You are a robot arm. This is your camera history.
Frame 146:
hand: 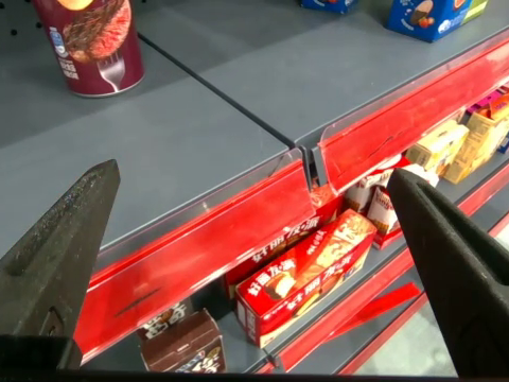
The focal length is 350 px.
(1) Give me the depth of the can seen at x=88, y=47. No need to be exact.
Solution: 24 cm, roughly.
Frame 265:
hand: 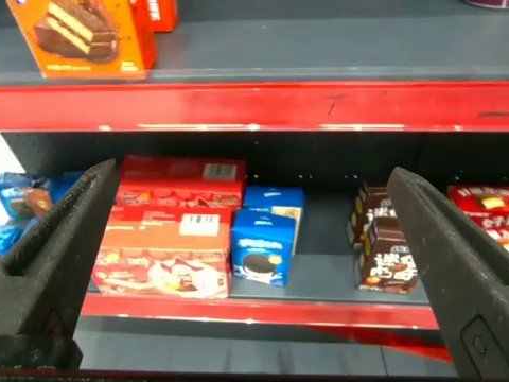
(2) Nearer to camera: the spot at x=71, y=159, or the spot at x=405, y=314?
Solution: I'd say the spot at x=405, y=314.
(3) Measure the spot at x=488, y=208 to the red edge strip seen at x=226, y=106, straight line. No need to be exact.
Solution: My estimate is 49 cm.
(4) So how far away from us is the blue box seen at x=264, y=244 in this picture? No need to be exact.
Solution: It's 53 cm away.
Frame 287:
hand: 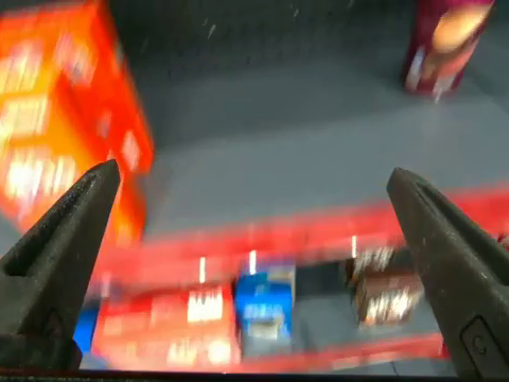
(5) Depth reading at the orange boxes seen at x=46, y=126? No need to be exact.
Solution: Looks like 26 cm.
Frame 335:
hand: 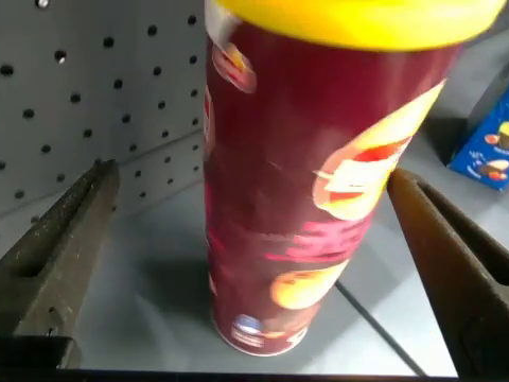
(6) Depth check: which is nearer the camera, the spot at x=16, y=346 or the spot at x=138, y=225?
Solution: Pretty sure it's the spot at x=16, y=346.
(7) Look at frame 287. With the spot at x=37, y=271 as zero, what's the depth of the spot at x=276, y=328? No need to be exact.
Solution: That's about 57 cm.
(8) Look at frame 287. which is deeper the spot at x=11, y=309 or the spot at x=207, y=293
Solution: The spot at x=207, y=293 is farther.
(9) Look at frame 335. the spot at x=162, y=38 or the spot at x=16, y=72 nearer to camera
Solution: The spot at x=16, y=72 is in front.
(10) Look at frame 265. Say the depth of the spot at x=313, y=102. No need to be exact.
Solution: Looks like 30 cm.
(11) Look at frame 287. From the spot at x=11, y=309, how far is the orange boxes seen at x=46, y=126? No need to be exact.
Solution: That's roughly 23 cm.
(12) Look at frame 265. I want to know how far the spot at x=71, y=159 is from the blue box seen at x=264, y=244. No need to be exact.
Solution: Around 48 cm.
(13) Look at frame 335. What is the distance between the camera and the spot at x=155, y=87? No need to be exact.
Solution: It's roughly 20 cm from the lens.
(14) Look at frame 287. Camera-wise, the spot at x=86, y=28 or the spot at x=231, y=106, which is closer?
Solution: The spot at x=86, y=28 is closest.
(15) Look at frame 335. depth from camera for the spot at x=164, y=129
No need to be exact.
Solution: It's about 22 cm away.
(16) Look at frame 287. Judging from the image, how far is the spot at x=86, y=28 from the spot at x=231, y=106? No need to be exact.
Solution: My estimate is 21 cm.
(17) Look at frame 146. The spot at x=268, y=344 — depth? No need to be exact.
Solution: 55 cm from the camera.
